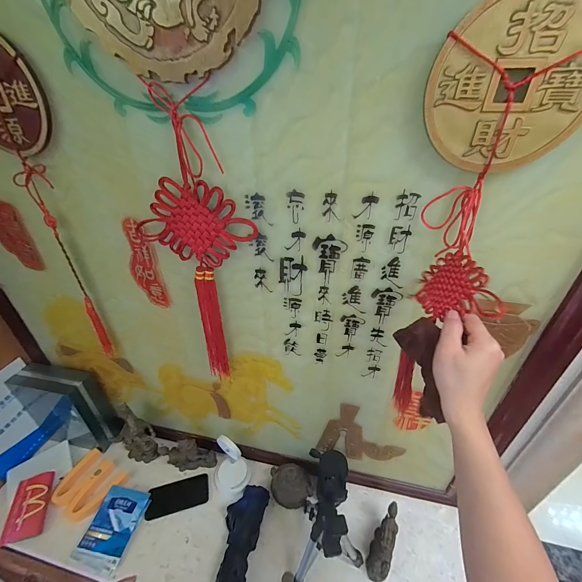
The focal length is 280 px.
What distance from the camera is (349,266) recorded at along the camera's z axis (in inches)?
18.52

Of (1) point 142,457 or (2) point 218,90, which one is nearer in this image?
(2) point 218,90

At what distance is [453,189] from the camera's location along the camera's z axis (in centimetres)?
37.4

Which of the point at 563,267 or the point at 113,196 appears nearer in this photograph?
the point at 563,267

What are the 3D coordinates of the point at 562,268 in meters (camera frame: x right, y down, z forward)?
(0.389, -0.032, 0.402)

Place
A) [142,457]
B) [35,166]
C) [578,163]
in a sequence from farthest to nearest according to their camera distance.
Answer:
[142,457] → [35,166] → [578,163]

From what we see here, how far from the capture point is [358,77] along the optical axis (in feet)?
1.118

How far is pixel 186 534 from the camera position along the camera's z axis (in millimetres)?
699

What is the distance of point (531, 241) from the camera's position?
1.288 ft

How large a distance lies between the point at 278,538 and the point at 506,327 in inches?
28.01

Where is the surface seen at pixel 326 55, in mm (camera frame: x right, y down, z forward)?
(43, -281, 336)

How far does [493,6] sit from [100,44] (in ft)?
1.481

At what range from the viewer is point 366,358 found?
1.861 ft

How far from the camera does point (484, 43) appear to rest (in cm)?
28.9

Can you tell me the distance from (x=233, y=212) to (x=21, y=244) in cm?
51.1

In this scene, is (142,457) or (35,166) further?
(142,457)

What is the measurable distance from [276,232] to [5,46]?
0.439 m

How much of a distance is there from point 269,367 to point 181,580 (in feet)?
1.684

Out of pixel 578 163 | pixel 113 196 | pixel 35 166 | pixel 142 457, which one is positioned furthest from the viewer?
pixel 142 457

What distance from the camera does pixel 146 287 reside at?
59.2 centimetres

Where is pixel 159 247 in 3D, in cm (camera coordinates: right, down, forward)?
(-25.2, -8.4, 53.9)

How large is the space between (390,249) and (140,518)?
2.916 feet

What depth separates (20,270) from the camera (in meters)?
0.626
